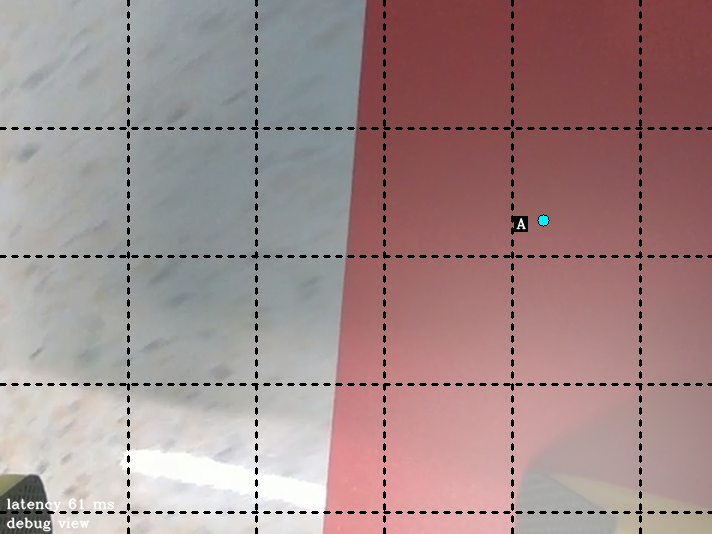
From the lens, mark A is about 82mm away.
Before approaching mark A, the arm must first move 36mm right and 44mm up.
